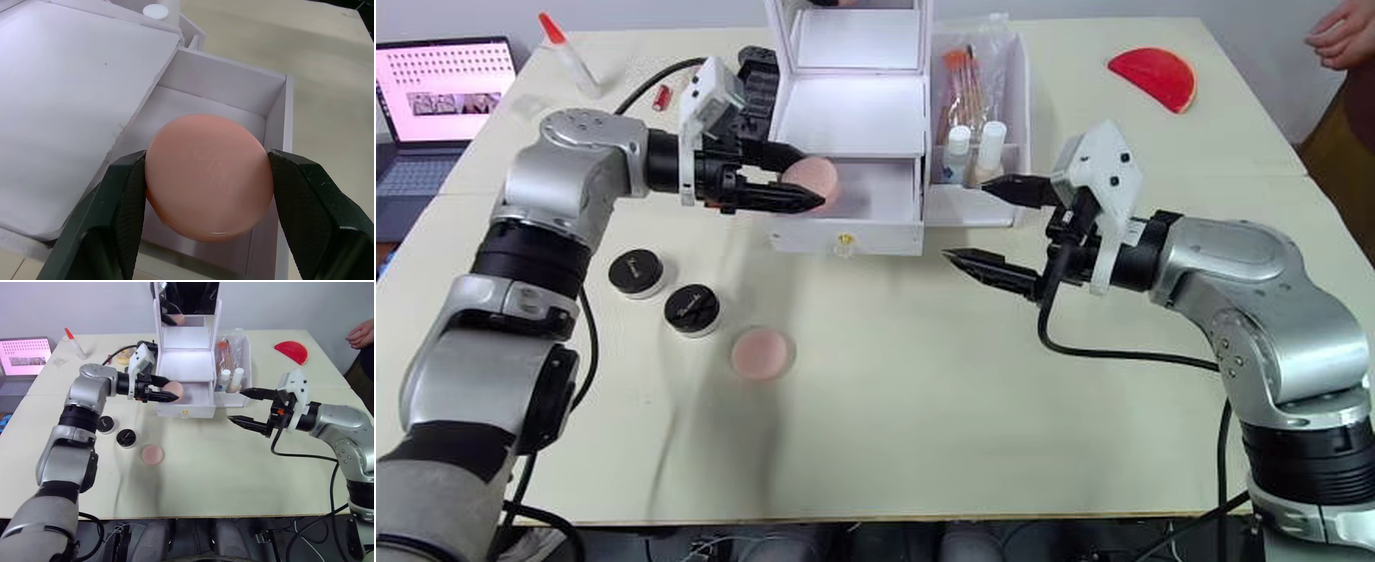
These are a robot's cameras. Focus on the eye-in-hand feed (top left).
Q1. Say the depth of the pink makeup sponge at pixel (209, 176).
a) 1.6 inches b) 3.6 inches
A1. b

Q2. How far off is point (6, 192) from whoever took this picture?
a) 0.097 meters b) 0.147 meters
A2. a

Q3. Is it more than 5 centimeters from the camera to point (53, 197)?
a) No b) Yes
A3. b

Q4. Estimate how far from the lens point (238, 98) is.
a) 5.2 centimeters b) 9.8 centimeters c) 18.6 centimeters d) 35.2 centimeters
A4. c

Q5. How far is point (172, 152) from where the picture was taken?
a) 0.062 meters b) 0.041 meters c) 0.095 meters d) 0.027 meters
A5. c

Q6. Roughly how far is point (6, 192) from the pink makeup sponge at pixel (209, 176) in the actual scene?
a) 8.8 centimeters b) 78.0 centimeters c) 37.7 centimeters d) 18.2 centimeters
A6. a

